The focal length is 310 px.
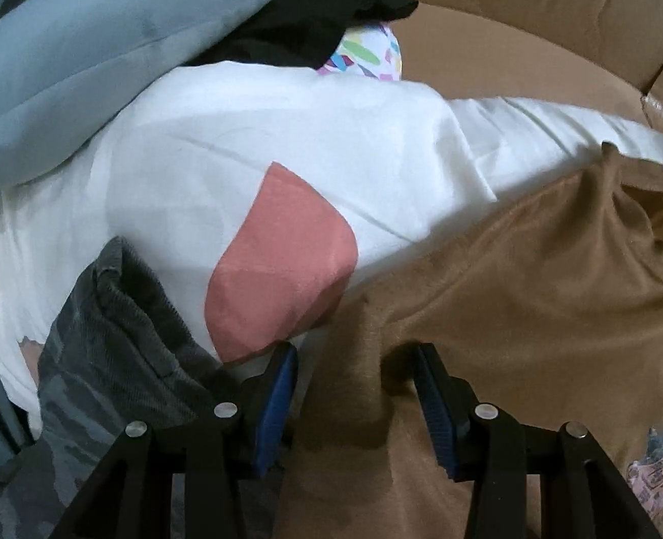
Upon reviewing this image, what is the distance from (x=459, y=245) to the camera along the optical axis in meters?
0.114

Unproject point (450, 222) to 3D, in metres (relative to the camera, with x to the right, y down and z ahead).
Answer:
(0.051, -0.020, 0.128)

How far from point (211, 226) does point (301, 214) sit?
0.109 ft

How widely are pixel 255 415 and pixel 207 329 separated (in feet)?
0.144

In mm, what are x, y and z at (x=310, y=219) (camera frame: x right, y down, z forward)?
(-8, -18, 115)

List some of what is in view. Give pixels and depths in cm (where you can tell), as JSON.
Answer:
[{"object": "brown T-shirt", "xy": [532, 297], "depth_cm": 11.8}, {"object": "white sheet", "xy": [303, 134], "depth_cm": 11.6}, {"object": "pale blue neck pillow", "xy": [115, 33]}, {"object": "black garment", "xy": [324, 23]}, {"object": "colourful patterned cloth", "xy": [369, 53]}, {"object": "crumpled grey camouflage garment", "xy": [115, 353], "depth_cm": 8.8}]

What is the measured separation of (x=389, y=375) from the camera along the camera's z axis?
110 mm

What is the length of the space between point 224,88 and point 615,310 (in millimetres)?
218

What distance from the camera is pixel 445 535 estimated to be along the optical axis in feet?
0.293

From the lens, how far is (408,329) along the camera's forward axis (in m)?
0.113

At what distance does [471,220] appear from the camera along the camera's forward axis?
128 mm

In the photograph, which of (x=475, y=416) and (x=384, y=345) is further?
(x=384, y=345)

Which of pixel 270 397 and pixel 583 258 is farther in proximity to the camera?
pixel 583 258

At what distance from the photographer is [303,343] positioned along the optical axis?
0.117 m

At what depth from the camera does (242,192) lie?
4.27 inches

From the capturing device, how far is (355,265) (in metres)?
0.120

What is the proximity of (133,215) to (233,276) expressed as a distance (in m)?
0.046
